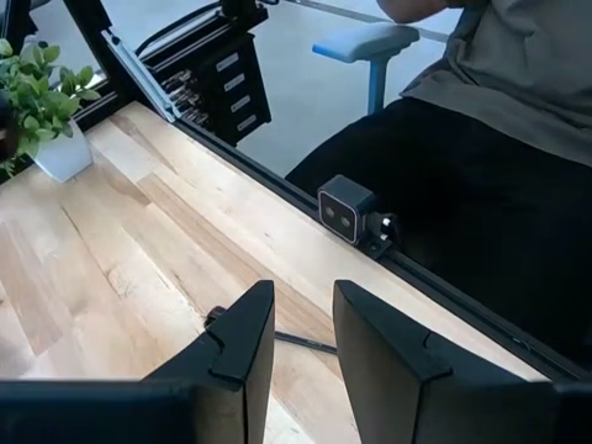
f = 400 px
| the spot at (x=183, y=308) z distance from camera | 35 cm |
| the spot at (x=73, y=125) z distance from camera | 45 cm |
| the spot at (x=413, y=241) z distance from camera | 58 cm |
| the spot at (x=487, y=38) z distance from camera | 63 cm |
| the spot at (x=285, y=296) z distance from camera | 34 cm |
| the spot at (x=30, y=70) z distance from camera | 43 cm |
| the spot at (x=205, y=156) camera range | 48 cm |
